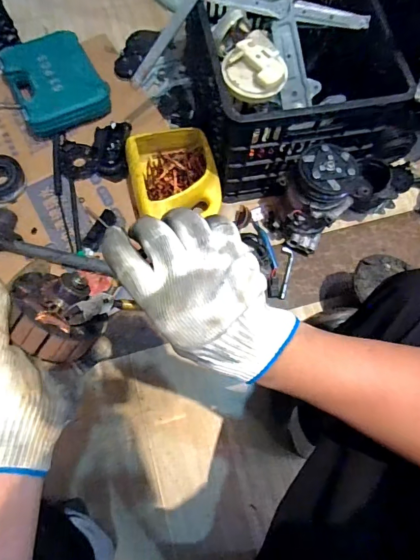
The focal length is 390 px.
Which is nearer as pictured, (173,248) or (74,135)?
(173,248)

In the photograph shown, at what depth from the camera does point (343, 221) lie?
0.930 m

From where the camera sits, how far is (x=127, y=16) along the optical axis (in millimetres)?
1117

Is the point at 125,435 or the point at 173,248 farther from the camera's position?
the point at 125,435

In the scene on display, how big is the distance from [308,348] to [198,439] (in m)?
0.521

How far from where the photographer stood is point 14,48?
3.194 ft

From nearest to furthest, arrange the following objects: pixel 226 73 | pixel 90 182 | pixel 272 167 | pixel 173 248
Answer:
1. pixel 173 248
2. pixel 226 73
3. pixel 272 167
4. pixel 90 182

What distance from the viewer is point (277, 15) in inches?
29.21

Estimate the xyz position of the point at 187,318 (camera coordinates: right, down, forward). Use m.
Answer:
(-0.016, 0.027, 0.282)

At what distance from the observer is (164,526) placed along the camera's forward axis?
708 mm

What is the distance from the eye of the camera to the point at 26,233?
860mm

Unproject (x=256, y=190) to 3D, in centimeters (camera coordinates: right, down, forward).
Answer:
(10.8, -20.7, 90.4)

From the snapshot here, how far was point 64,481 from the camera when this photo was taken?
27.66 inches

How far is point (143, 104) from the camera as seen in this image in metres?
0.995

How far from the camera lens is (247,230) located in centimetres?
90.1

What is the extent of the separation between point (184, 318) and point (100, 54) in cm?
103.9

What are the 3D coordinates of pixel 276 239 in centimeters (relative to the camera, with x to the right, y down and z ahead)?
(15.3, -9.3, 89.9)

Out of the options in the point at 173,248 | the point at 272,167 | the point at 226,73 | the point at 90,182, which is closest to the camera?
the point at 173,248

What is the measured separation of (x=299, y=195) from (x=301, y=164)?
0.062 m

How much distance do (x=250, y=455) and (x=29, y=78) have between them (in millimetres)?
986

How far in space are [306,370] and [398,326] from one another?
0.131m

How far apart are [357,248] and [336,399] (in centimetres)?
67.0
